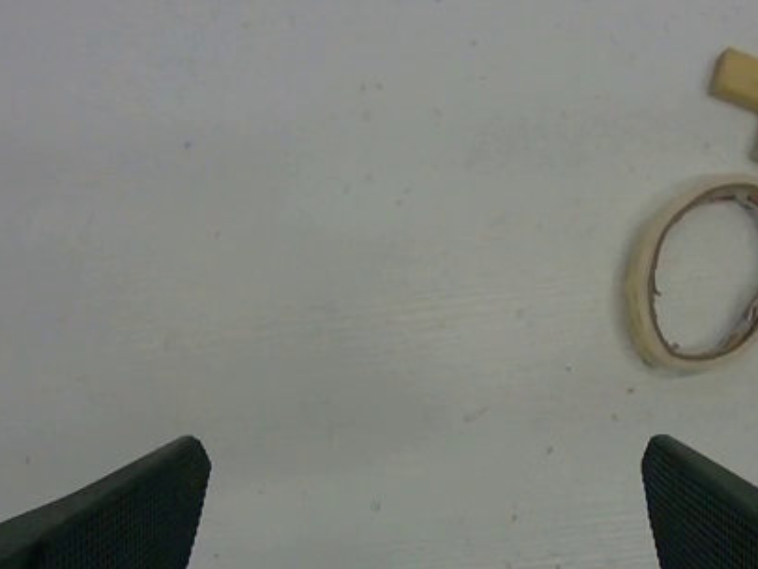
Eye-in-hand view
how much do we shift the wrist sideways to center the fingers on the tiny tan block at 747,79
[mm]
Right 158 millimetres.

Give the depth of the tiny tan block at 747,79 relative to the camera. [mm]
About 368 millimetres.

